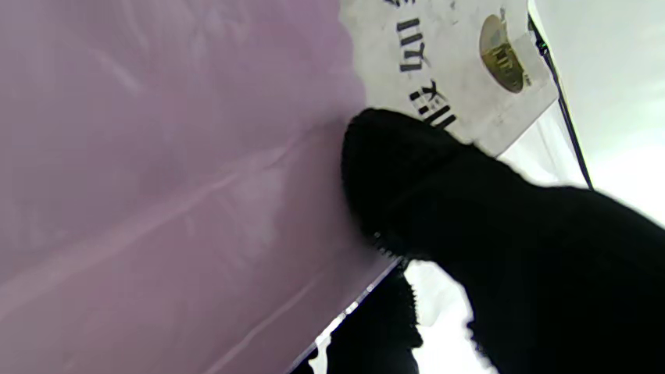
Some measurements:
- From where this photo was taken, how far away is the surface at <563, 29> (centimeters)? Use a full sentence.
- The distance between the lens and the surface at <563, 29> is 125 centimeters.
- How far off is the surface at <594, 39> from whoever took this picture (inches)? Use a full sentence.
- The z-distance from the camera to the surface at <594, 39> is 49 inches.
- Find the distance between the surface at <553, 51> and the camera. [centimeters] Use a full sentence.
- The estimated depth of the surface at <553, 51> from the camera is 130 centimeters.
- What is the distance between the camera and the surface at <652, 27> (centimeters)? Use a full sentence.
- In this image, the depth of the surface at <652, 27> is roughly 116 centimeters.
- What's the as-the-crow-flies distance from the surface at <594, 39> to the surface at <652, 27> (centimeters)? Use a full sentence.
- The distance separating the surface at <594, 39> and the surface at <652, 27> is roughly 12 centimeters.
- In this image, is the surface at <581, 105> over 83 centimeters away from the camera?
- Yep.
